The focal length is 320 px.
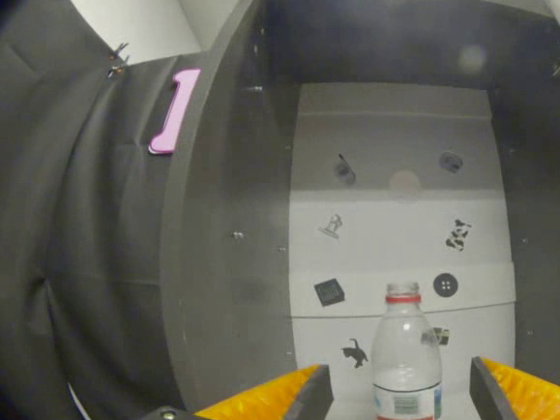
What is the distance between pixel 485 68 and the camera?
0.403 m

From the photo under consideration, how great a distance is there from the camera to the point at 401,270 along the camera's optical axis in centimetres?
43.3

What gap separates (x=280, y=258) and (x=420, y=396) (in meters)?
0.282

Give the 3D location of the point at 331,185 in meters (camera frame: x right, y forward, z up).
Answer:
(0.084, 0.503, 0.046)

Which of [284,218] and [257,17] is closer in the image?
[257,17]

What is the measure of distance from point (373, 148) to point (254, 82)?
0.884ft

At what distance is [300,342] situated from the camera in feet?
1.451

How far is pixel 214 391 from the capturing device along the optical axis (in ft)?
0.607

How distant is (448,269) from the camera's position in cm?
41.4

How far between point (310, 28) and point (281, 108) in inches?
5.74

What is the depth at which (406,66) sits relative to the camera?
461 mm

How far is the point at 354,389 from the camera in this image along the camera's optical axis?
403mm

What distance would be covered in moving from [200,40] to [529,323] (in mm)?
2802

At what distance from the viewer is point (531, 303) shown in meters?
0.323

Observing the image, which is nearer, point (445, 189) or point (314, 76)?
point (445, 189)

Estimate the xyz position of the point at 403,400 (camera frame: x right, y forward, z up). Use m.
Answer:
(0.086, 0.201, -0.185)

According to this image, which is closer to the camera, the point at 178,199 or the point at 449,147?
the point at 178,199

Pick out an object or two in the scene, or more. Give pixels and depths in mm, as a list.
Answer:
- bottle (407,375): 206 mm
